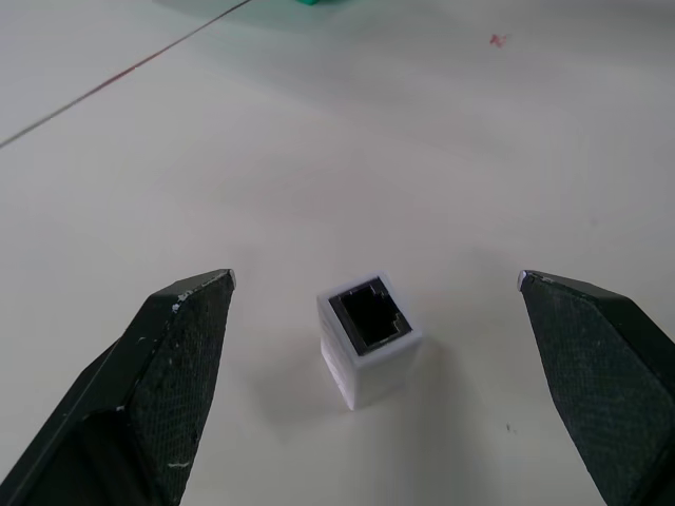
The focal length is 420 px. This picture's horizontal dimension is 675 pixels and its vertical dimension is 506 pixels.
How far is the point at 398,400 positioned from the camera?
0.122 m

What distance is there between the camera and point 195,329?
7.8 centimetres

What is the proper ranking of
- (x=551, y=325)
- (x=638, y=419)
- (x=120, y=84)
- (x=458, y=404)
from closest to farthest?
(x=638, y=419), (x=551, y=325), (x=458, y=404), (x=120, y=84)

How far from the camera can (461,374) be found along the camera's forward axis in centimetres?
12.3

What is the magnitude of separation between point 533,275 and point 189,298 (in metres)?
0.076

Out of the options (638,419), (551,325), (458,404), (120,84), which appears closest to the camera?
(638,419)

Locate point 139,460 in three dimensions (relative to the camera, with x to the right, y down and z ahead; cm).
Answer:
(-2.8, 2.9, 5.9)

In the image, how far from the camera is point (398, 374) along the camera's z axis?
0.372ft

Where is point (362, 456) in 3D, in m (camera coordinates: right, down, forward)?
(0.007, 0.056, 0.114)

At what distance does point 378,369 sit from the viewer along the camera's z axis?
10.4 cm

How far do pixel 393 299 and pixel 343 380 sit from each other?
0.027 metres

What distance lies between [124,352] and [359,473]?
76 millimetres

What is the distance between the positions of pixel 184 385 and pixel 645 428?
0.238 ft

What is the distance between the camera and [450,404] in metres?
0.120

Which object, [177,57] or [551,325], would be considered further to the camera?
[177,57]

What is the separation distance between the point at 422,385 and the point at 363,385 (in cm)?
2.6

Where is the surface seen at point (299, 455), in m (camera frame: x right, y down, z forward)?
(-0.010, 0.055, 0.113)

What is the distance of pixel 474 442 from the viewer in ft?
0.376

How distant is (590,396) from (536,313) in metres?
0.024

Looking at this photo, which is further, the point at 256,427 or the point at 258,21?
the point at 258,21

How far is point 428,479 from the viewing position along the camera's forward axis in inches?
4.36

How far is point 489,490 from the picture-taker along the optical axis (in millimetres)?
108
